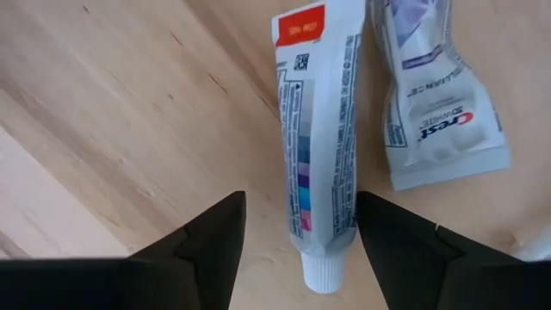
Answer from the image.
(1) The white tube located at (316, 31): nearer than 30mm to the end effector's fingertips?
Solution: no
